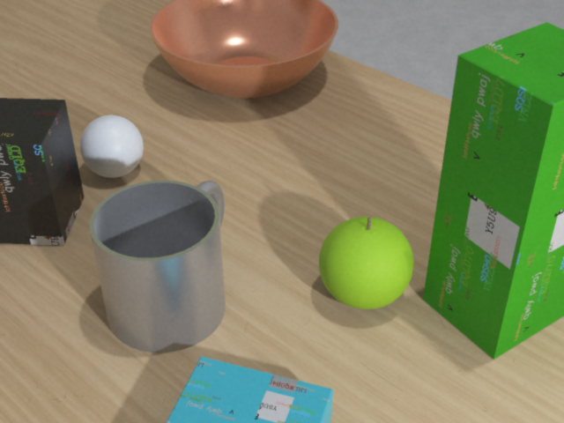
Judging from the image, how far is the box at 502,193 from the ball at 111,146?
33 cm
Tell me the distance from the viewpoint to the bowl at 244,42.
87 cm
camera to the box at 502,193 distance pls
46 cm
